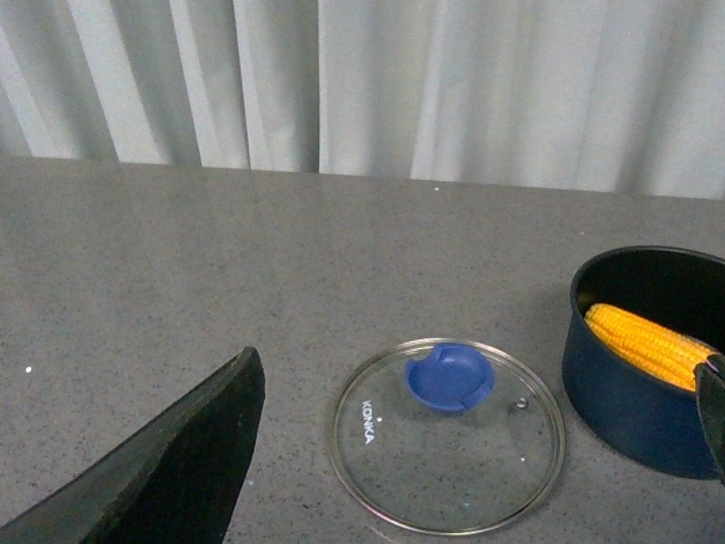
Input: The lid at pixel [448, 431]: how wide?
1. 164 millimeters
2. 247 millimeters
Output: 1.
